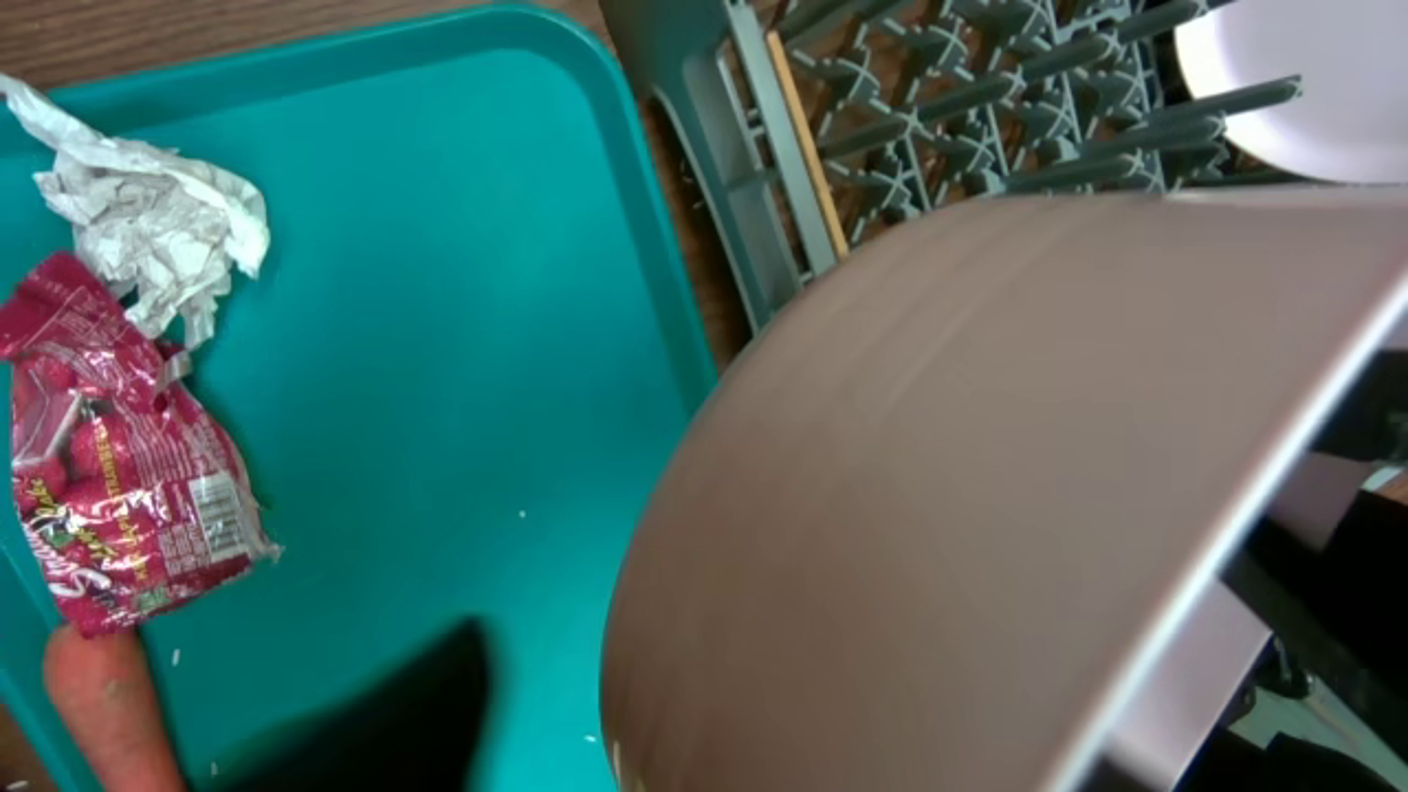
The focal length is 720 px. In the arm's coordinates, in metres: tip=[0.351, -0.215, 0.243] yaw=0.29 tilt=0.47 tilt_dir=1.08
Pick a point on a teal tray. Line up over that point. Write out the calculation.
Teal tray: at (456, 370)
Spot straight below the gripper: (520, 405)
Gap right in the image ≈ -0.027 m
Gap up in the image ≈ 0.017 m
Image right, in the arm's axes = (cos(yaw), sin(yaw)) = (cos(0.29), sin(0.29)) = (0.958, 0.286)
Image up, in the arm's axes = (-sin(yaw), cos(yaw)) = (-0.286, 0.958)
Move = gap right × image right + gap up × image up = -0.027 × (0.958, 0.286) + 0.017 × (-0.286, 0.958) = (-0.031, 0.009) m
Goal = tip + move = (0.351, -0.215) + (-0.031, 0.009) = (0.320, -0.206) m
Length of the move = √((-0.031)² + 0.009²) = 0.032 m
Lined up already (within 0.02 m)? 0.032 ≥ 0.02, so no
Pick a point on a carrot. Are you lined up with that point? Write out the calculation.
Carrot: at (100, 689)
Spot straight below the gripper: (520, 405)
Gap right in the image ≈ -0.158 m
Gap up in the image ≈ -0.098 m
Image right, in the arm's axes = (cos(yaw), sin(yaw)) = (cos(0.29), sin(0.29)) = (0.958, 0.286)
Image up, in the arm's axes = (-sin(yaw), cos(yaw)) = (-0.286, 0.958)
Move = gap right × image right + gap up × image up = -0.158 × (0.958, 0.286) + (-0.098) × (-0.286, 0.958) = (-0.123, -0.139) m
Goal = tip + move = (0.351, -0.215) + (-0.123, -0.139) = (0.228, -0.354) m
Length of the move = √((-0.123)² + (-0.139)²) = 0.186 m
Lined up (within 0.02 m)? 0.186 ≥ 0.02, so no
